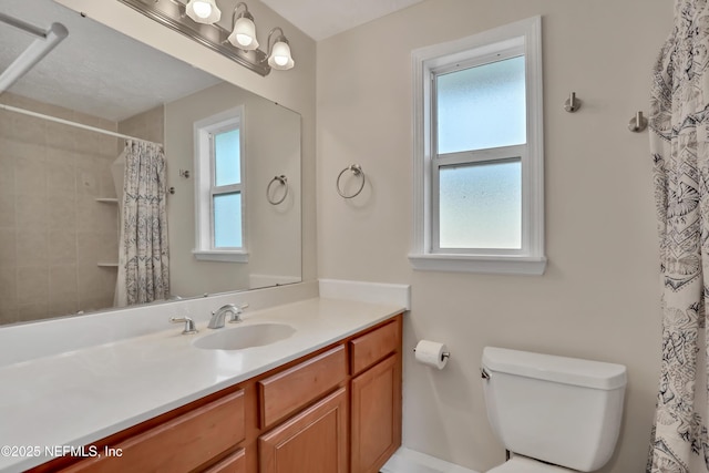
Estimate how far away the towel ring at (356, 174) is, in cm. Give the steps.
Endpoints: (350, 164), (350, 199)
Physical span ≈ 20.0 cm
Span in pixels = 199 − 164 = 35 px
Focal length ≈ 340 px
Depth = focal length × physical span / span in pixels = 340 × 20.0 / 35 = 194.3 cm
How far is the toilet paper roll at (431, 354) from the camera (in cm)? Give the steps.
Endpoints: (414, 347), (448, 359)
Physical span ≈ 17.3 cm
Span in pixels = √((448 − 414)² + (359 − 347)²) = 36 px
Depth = focal length × physical span / span in pixels = 340 × 17.3 / 36 = 163.4 cm
